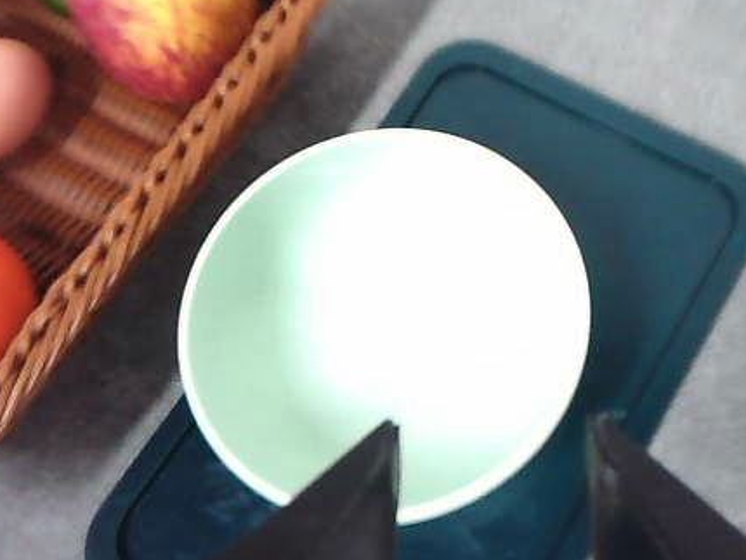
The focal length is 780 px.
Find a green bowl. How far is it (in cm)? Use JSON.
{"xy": [396, 276], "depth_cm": 30.4}
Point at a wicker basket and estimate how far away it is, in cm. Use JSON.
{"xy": [115, 162], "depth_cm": 33.9}
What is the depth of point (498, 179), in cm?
27.1
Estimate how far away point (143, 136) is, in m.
0.342
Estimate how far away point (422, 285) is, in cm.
30.4
